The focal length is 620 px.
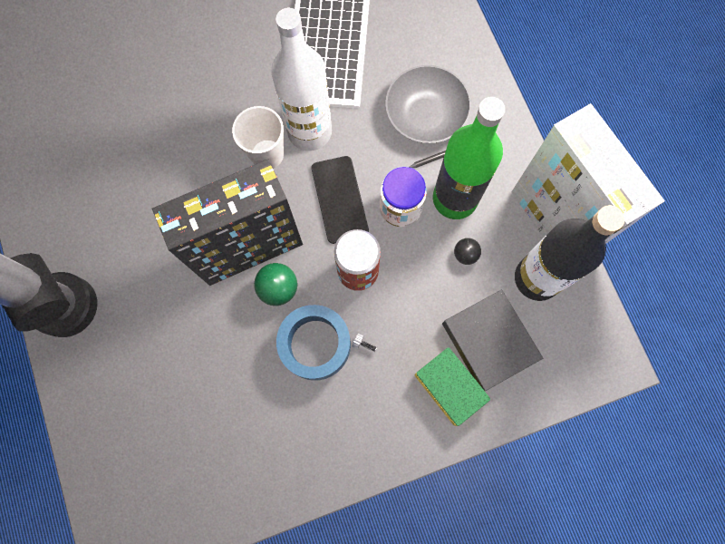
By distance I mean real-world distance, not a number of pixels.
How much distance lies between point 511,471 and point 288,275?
1080mm

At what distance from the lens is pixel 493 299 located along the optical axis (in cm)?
94.6

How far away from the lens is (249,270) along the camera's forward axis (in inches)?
39.14

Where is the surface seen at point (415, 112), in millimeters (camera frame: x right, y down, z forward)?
(90, -271, 1053)

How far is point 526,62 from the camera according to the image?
1999mm

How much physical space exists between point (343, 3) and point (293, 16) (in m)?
0.371

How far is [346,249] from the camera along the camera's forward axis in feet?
2.870

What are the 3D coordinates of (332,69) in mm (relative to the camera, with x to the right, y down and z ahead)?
(-52, -347, 1058)

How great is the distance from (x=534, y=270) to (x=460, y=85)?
1.151 ft

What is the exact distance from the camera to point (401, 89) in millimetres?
1045

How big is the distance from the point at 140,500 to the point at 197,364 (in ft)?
0.700

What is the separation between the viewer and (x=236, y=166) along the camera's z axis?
3.399ft

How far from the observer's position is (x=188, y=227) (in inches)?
30.93

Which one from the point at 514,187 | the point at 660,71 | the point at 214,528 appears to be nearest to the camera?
the point at 214,528

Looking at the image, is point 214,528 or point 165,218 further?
point 214,528

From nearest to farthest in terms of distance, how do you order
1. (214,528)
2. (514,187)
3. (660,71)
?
(214,528), (514,187), (660,71)

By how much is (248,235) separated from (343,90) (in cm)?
34.6

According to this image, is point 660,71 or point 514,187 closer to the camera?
point 514,187

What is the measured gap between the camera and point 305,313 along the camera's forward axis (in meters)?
0.929

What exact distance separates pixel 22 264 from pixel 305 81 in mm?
464

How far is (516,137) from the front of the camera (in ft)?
3.432

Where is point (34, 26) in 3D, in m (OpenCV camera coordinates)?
(-0.583, -0.437, 1.099)
